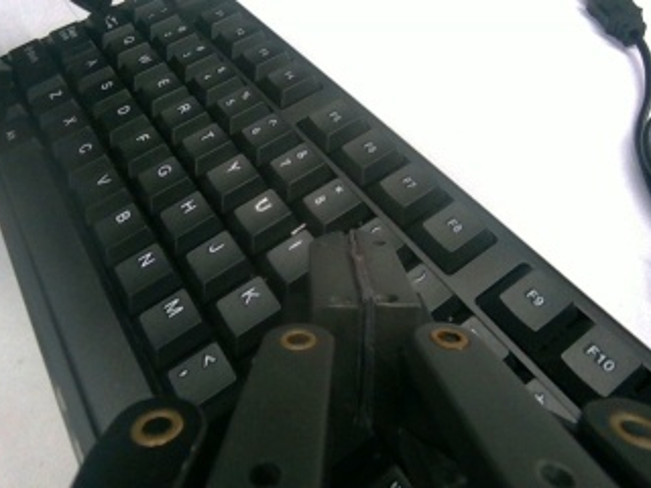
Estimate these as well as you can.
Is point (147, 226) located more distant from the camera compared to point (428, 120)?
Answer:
no
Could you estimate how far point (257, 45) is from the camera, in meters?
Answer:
0.178 m
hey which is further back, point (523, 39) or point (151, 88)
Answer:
point (523, 39)
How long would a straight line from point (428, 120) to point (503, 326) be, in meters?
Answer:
0.098 m
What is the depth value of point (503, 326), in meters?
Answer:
0.113 m
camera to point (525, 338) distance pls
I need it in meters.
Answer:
0.110 m
